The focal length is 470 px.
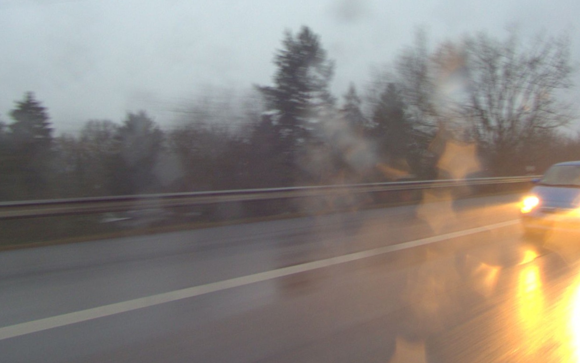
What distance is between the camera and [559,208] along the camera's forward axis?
9.56 m

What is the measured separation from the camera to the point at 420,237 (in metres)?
9.12

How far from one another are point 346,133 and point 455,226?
749 cm

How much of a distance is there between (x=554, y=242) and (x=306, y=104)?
46845 mm

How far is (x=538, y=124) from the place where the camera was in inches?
1458

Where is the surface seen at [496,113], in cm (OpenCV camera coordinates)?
(1759, -570, 4172)

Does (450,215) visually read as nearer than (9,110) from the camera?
Yes

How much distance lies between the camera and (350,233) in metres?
9.51

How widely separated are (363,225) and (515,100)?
30.0 meters

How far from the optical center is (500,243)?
8.69 metres

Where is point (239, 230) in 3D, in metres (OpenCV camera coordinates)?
(-1.07, 0.98, 9.74)

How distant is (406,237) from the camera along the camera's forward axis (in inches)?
364

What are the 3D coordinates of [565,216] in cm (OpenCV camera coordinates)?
(521, 63, 947)

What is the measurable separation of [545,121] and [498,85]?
4.53m

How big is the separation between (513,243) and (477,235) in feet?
3.33

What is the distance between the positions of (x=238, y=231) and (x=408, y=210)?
20.9ft

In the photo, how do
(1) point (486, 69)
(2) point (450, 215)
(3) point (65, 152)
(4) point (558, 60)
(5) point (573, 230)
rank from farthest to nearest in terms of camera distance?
1. (4) point (558, 60)
2. (1) point (486, 69)
3. (2) point (450, 215)
4. (3) point (65, 152)
5. (5) point (573, 230)

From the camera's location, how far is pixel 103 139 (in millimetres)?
13279

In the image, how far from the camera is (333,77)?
5539cm

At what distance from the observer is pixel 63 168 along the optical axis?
13.4 metres

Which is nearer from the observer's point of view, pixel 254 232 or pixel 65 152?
pixel 254 232

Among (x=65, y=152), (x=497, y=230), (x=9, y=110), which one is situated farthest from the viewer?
(x=9, y=110)
